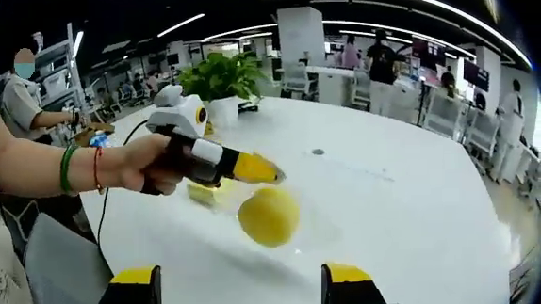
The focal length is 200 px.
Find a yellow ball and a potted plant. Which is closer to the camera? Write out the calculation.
Yellow ball: pixel (270, 216), depth ≈ 23.2 cm
Potted plant: pixel (221, 79), depth ≈ 69.6 cm
Compare the depths: 23.2 < 69.6
Closer: yellow ball
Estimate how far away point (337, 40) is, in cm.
440.2
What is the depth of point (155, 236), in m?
0.381
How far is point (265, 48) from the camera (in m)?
4.781
